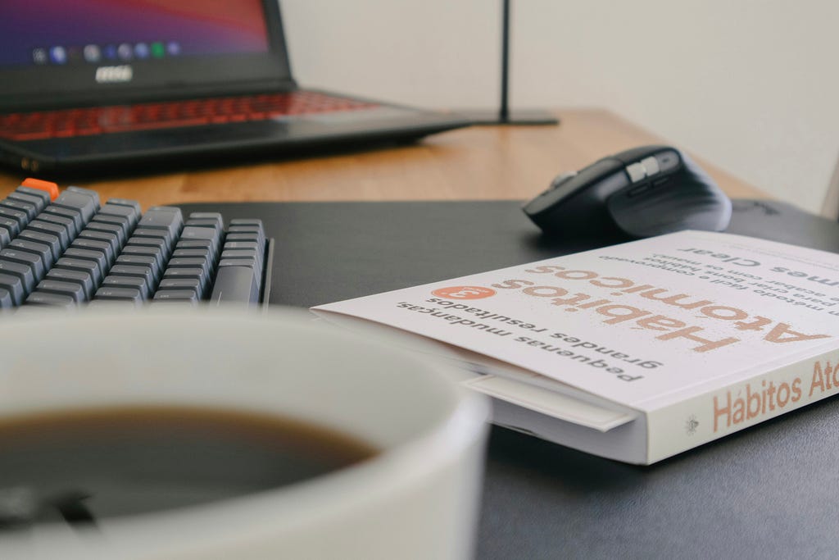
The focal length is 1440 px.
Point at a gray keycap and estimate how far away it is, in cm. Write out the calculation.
Location: (61, 289)
Endpoints: (35, 286), (83, 293)
Span in pixels = √((83 - 35)² + (293 - 286)²) = 49 px
Real span ≈ 2.0 cm
Distance = focal length × real span / span in pixels = 1440 × 2.0 / 49 = 58.8 cm
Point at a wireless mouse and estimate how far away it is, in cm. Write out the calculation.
Location: (633, 197)
Endpoints: (524, 205), (724, 193)
Span in pixels = √((724 - 524)² + (205 - 193)²) = 200 px
Real span ≈ 10.6 cm
Distance = focal length × real span / span in pixels = 1440 × 10.6 / 200 = 76.3 cm
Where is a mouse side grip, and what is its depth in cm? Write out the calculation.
Location: (674, 206)
Endpoints: (610, 216), (727, 197)
Span in pixels = √((727 - 610)² + (216 - 197)²) = 119 px
Real span ≈ 6.3 cm
Distance = focal length × real span / span in pixels = 1440 × 6.3 / 119 = 76.2 cm
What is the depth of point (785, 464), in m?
0.509
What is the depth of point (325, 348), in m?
0.385
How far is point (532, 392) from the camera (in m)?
0.519
